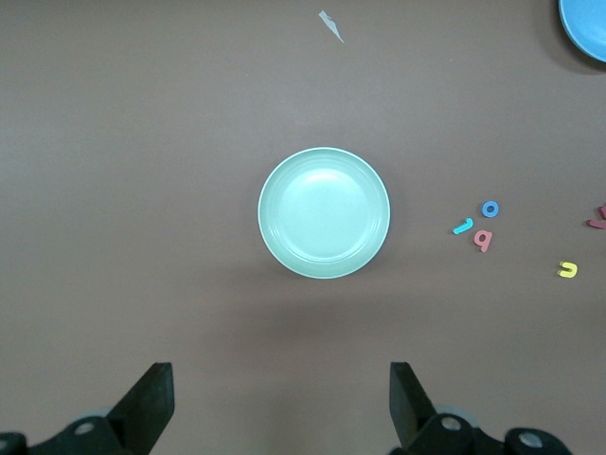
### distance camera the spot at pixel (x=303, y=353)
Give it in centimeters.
About 61.1 centimeters from the camera.

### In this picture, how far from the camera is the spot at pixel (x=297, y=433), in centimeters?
I'd say 63.4 centimeters.

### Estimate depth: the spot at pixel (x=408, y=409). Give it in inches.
Somewhere near 4.8 inches.

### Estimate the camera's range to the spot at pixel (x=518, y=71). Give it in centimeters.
I'd say 53.2 centimeters.

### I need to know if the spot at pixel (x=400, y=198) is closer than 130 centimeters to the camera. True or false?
True

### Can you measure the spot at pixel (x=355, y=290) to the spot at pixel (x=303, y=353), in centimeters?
Somewhere around 13.8 centimeters.

